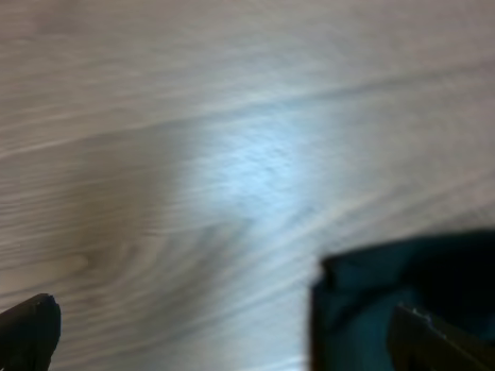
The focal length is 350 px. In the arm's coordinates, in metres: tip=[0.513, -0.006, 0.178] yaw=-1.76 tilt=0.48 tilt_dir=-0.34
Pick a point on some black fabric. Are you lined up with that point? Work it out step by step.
Black fabric: at (482, 276)
Where the gripper would land: (205, 239)
Error right in the picture: about 0.222 m
Error up in the picture: about -0.027 m
Picture right, in the arm's axes = (cos(yaw), sin(yaw)) = (cos(-1.76), sin(-1.76)) = (-0.188, -0.982)
Picture up, in the arm's axes = (-sin(yaw), cos(yaw)) = (0.982, -0.188)
Move = error right * picture right + error up * picture up = 0.222 * (-0.188, -0.982) + (-0.027) * (0.982, -0.188) = (-0.068, -0.213) m
Target = tip + move = (0.513, -0.006) + (-0.068, -0.213) = (0.445, -0.219) m
Length of the move = sqrt((-0.068)^2 + (-0.213)^2) = 0.224 m
Lined up (within 0.02 m)? 0.224 >= 0.02, so no
